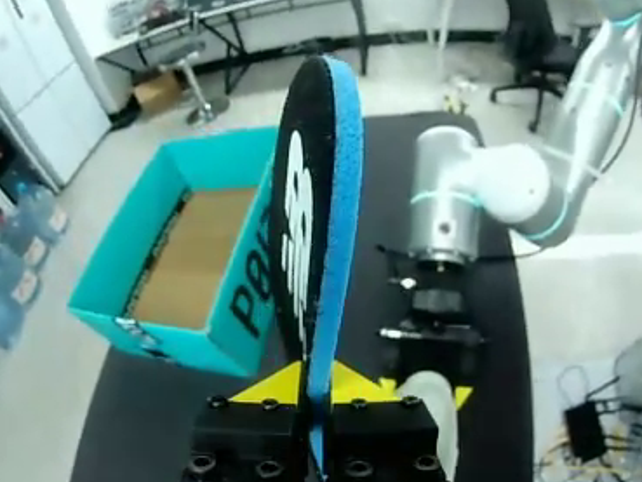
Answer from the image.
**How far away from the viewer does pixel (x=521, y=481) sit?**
Its depth is about 0.35 metres.

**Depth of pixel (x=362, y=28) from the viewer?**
That's 2.57 metres.

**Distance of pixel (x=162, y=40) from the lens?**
It's 2.98 metres away.

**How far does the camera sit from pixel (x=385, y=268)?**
Looks like 0.59 metres.

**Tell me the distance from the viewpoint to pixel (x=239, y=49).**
The depth is 2.96 metres.

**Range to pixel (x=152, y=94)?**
Estimated at 2.69 metres.

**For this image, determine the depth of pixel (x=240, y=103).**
Depth: 2.70 metres.

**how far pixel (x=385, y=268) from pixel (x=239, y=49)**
It comes to 3.08 metres.

